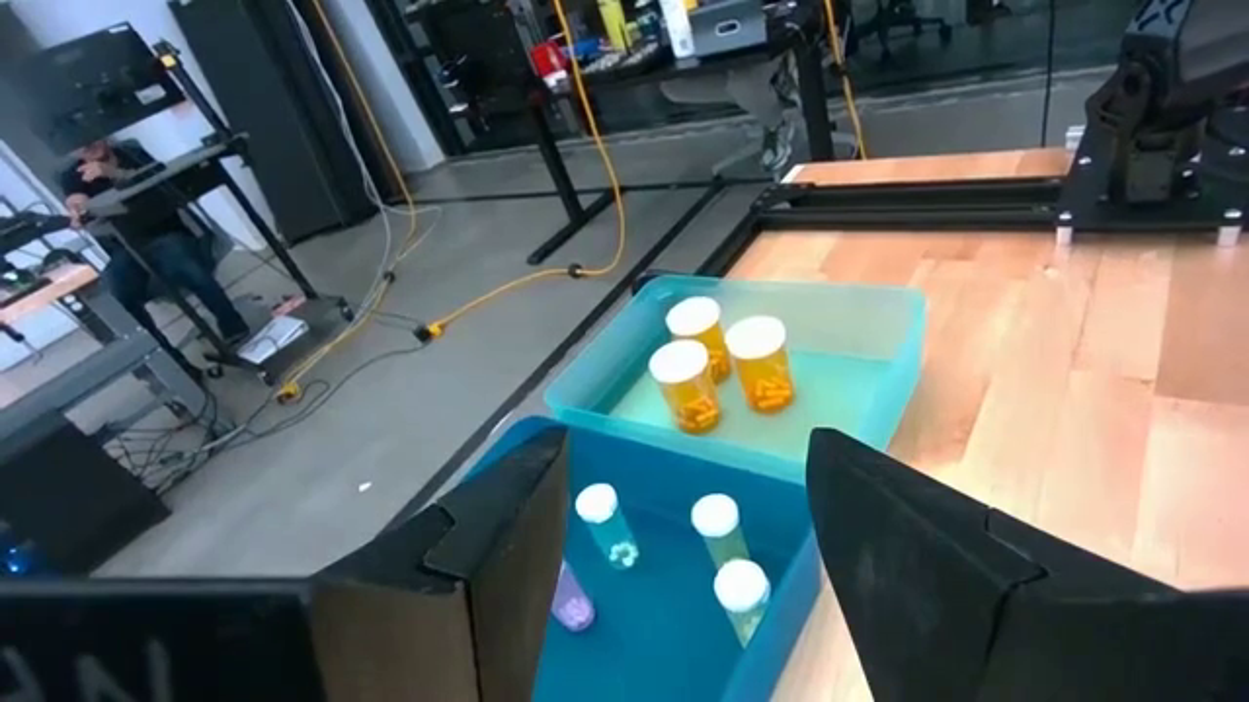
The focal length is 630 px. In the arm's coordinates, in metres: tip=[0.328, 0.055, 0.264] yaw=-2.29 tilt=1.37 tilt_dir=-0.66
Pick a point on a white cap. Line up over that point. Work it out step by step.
White cap: at (744, 585)
Going straight down, the gripper lands: below the picture
Offset right in the picture ~ -0.007 m
Offset up in the picture ~ 0.132 m
Picture right, in the arm's axes = (cos(yaw), sin(yaw)) = (cos(-2.29), sin(-2.29)) = (-0.659, -0.752)
Picture up, in the arm's axes = (-sin(yaw), cos(yaw)) = (0.752, -0.659)
Move = offset right * picture right + offset up * picture up = -0.007 * (-0.659, -0.752) + 0.132 * (0.752, -0.659) = (0.104, -0.082) m
Goal = tip + move = (0.328, 0.055) + (0.104, -0.082) = (0.432, -0.027) m
Length of the move = sqrt(0.104**2 + (-0.082)**2) = 0.132 m
Lined up before the move (within 0.02 m)? 0.132 >= 0.02, so no
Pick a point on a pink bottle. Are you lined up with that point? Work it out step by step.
Pink bottle: at (570, 605)
Going straight down, the gripper lands: below the picture
Offset right in the picture ~ -0.119 m
Offset up in the picture ~ 0.171 m
Picture right, in the arm's axes = (cos(yaw), sin(yaw)) = (cos(-2.29), sin(-2.29)) = (-0.659, -0.752)
Picture up, in the arm's axes = (-sin(yaw), cos(yaw)) = (0.752, -0.659)
Move = offset right * picture right + offset up * picture up = -0.119 * (-0.659, -0.752) + 0.171 * (0.752, -0.659) = (0.207, -0.023) m
Goal = tip + move = (0.328, 0.055) + (0.207, -0.023) = (0.535, 0.032) m
Length of the move = sqrt(0.207**2 + (-0.023)**2) = 0.208 m
Lined up (within 0.02 m)? 0.208 >= 0.02, so no
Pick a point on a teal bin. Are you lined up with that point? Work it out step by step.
Teal bin: at (851, 322)
Going straight down, the gripper lands: below the picture
Offset right in the picture ~ 0.115 m
Offset up in the picture ~ 0.367 m
Picture right, in the arm's axes = (cos(yaw), sin(yaw)) = (cos(-2.29), sin(-2.29)) = (-0.659, -0.752)
Picture up, in the arm's axes = (-sin(yaw), cos(yaw)) = (0.752, -0.659)
Move = offset right * picture right + offset up * picture up = 0.115 * (-0.659, -0.752) + 0.367 * (0.752, -0.659) = (0.200, -0.328) m
Goal = tip + move = (0.328, 0.055) + (0.200, -0.328) = (0.528, -0.273) m
Length of the move = sqrt(0.200**2 + (-0.328)**2) = 0.384 m
Lined up (within 0.02 m)? 0.384 >= 0.02, so no
